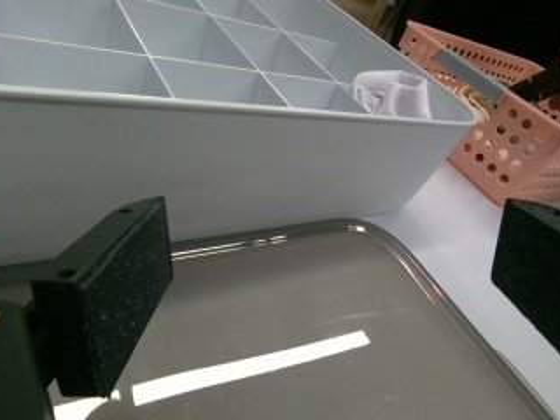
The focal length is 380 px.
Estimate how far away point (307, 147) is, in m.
0.161
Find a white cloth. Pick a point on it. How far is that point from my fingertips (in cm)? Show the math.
Where the fingertips would meet: at (326, 235), depth ≈ 11.4 cm
White cloth: at (391, 91), depth ≈ 25.0 cm
Ahead = object depth − fingertip depth = 25.0 − 11.4 = 13.6 cm
Right of the fingertips ≈ 5.4 cm
Down from the fingertips ≈ -8.5 cm
Distance = √(ahead² + right² + down²) = √(13.6² + 5.4² + (-8.5)²) = 16.9 cm
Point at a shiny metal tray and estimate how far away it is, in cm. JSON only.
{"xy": [308, 328], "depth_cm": 16.6}
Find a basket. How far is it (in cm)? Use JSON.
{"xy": [529, 154], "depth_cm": 31.3}
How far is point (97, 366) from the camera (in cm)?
6.3
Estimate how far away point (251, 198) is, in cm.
17.1
